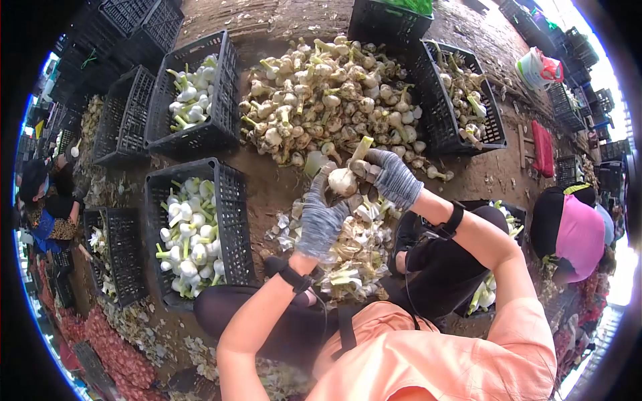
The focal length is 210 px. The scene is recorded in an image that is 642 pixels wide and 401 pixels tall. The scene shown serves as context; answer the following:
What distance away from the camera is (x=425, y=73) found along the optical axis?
0.62 meters

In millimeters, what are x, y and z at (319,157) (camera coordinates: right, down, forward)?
(-30, -151, 664)

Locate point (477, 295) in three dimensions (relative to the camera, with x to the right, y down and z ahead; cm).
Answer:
(52.0, 31.8, 52.3)

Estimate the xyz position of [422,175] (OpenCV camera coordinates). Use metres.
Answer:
(0.384, -0.116, 0.767)

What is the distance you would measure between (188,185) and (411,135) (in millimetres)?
807

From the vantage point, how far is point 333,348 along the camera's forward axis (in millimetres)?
359

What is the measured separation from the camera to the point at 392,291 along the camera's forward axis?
518mm

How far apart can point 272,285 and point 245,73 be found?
0.88 metres

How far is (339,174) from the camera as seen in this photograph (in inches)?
12.53

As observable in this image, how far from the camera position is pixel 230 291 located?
0.32 metres

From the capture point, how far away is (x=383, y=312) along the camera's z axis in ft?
1.34

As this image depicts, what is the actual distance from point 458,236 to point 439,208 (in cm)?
6.5

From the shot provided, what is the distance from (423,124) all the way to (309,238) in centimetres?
73.1

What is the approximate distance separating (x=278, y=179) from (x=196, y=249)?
1.232 feet

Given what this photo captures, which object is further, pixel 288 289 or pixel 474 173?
pixel 474 173

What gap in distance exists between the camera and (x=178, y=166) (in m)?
0.49

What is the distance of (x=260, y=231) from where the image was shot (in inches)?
28.42

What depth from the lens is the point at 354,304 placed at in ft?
2.26

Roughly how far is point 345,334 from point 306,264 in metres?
0.23
